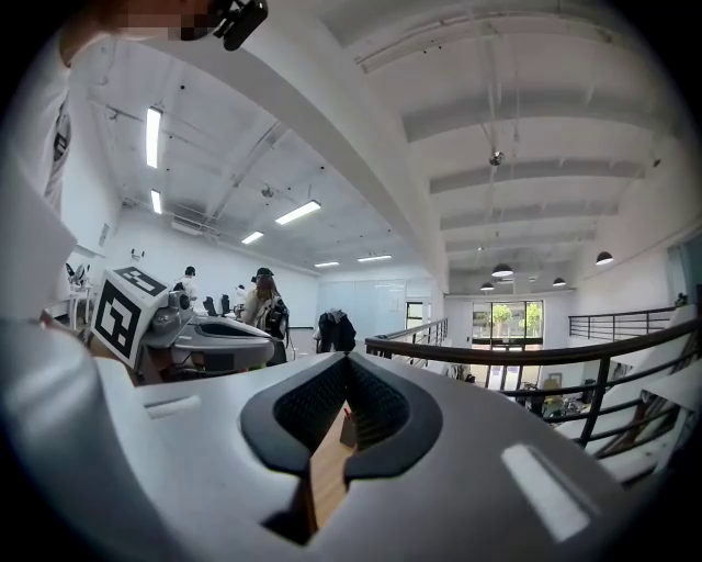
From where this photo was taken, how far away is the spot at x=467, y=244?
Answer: The spot at x=467, y=244 sits about 171.0 in away.
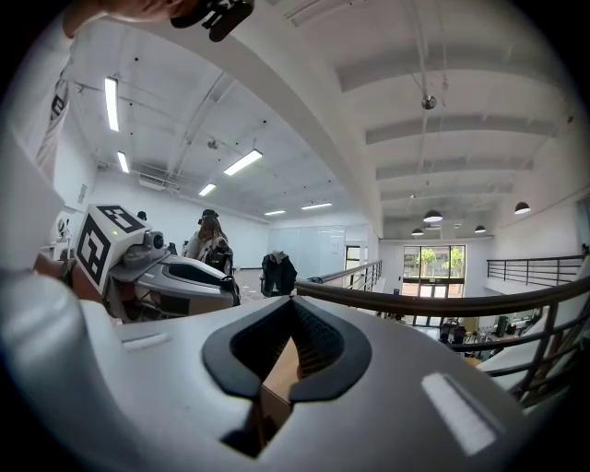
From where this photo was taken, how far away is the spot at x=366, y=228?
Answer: The spot at x=366, y=228 sits about 178.6 in away.
